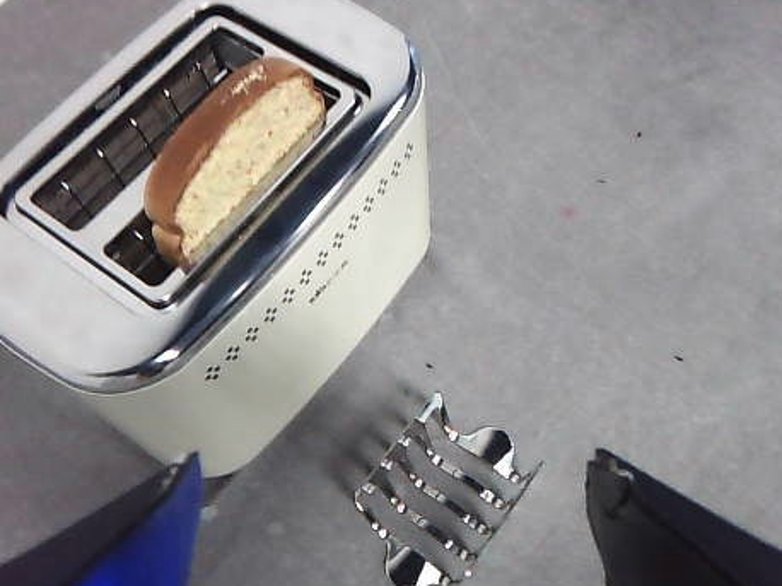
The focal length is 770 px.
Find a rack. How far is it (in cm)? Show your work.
Location: (443, 492)
Edges: (387, 573), (480, 429)
Size in the image = sqrt((480 - 387)**2 + (573 - 429)**2) = 171 px
True size ~ 10.7 cm
Depth = focal length * true size / size in the image = 770 * 10.7 / 171 = 48.2 cm
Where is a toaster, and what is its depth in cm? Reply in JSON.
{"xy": [297, 296], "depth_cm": 39.9}
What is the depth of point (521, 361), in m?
0.52
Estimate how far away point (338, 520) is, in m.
0.48
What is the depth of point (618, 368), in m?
0.52
